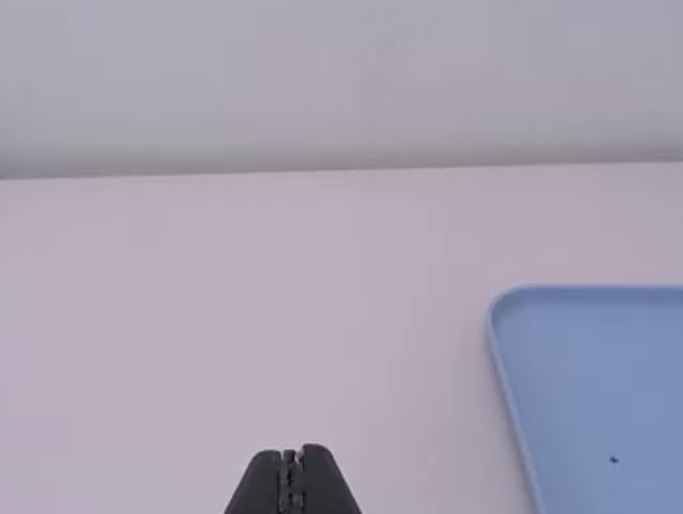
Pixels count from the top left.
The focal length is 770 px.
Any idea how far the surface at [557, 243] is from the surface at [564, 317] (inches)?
3in
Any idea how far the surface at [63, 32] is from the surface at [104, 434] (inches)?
12in
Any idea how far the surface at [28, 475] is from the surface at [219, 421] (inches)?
4in
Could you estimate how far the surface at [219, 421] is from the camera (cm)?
About 37cm.
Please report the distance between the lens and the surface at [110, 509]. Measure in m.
It's about 0.33m away.
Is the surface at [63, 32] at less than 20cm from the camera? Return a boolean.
false
